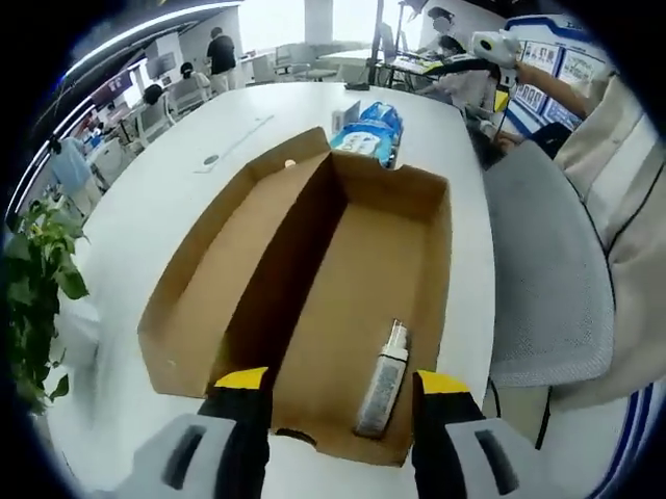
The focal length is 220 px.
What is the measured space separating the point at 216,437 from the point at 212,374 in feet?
0.352

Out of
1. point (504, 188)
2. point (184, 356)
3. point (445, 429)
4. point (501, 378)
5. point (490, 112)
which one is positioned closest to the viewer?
point (445, 429)

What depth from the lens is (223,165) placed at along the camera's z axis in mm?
381

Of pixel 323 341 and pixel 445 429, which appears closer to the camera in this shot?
pixel 445 429

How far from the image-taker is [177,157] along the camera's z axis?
425 millimetres

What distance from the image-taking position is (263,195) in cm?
26.4

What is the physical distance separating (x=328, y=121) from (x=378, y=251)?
0.413 metres

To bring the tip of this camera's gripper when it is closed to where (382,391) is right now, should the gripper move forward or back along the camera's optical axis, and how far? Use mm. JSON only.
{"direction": "forward", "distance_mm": 53}

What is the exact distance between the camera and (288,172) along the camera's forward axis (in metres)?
0.272

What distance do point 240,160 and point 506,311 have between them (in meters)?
0.556

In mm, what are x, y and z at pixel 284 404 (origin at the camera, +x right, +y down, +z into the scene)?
(-61, 138, 192)

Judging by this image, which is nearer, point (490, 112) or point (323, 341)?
point (323, 341)

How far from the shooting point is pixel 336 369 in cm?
21.3

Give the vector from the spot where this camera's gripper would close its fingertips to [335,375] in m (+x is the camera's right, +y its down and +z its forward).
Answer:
(-0.006, 0.057, 0.086)

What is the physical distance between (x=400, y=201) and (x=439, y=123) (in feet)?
1.531

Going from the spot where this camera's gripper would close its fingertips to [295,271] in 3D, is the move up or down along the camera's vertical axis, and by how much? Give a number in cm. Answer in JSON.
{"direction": "up", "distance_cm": 5.0}

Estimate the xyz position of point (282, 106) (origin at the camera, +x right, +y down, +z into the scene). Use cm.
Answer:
(-19.5, -52.9, 53.5)

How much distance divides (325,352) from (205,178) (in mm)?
417

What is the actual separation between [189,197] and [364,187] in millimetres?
341

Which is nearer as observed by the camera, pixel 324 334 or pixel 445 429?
pixel 445 429

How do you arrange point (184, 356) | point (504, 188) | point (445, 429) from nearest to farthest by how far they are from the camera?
point (445, 429) < point (184, 356) < point (504, 188)

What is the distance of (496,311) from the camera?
0.867 feet

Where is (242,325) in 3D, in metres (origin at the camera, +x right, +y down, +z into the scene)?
(-0.082, 0.044, 0.163)

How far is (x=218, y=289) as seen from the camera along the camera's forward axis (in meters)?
0.184

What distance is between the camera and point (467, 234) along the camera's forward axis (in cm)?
30.2

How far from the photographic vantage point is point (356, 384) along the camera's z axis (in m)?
0.205

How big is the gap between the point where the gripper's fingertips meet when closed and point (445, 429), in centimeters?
7.9
